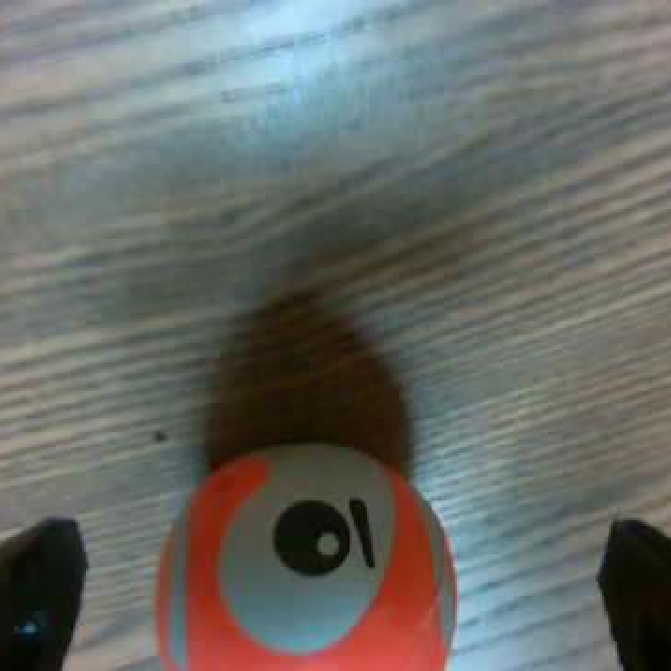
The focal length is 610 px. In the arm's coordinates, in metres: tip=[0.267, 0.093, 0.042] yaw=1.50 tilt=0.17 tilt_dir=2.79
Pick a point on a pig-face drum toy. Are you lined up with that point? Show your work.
Pig-face drum toy: at (308, 575)
Where the gripper would land: (332, 545)
Gap right in the image ≈ -0.004 m
Gap up in the image ≈ -0.003 m
Image right, in the arm's axes = (cos(yaw), sin(yaw)) = (cos(1.50), sin(1.50)) = (0.071, 0.997)
Image up, in the arm's axes = (-sin(yaw), cos(yaw)) = (-0.997, 0.071)
Move = gap right · image right + gap up · image up = -0.004 · (0.071, 0.997) + (-0.003) · (-0.997, 0.071) = (0.003, -0.004) m
Target = tip + move = (0.267, 0.093) + (0.003, -0.004) = (0.270, 0.089) m
Distance to move = √(0.003² + (-0.004)²) = 0.005 m
Lined up (within 0.02 m)? 0.005 < 0.02, so yes
